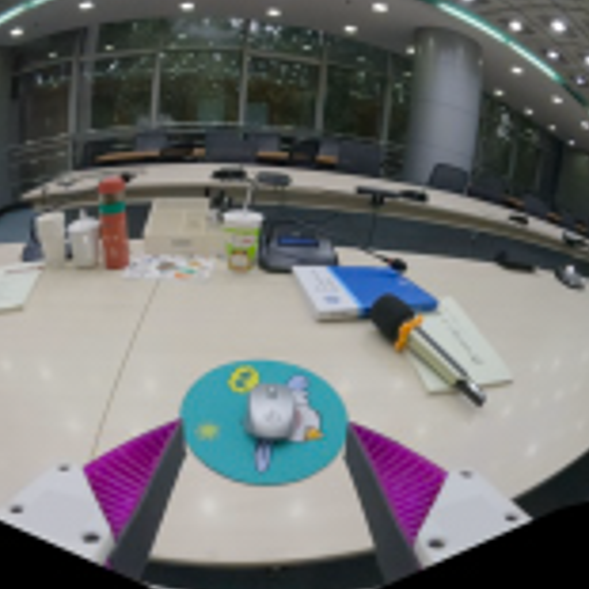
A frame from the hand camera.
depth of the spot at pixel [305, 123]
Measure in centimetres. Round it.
511 centimetres
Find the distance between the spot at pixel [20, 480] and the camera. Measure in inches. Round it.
9 inches
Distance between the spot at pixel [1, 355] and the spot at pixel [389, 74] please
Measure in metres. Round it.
6.46 metres
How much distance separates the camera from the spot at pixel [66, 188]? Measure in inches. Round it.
65 inches
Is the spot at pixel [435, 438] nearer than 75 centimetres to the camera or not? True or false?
true
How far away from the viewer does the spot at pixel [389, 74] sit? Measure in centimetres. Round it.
485 centimetres
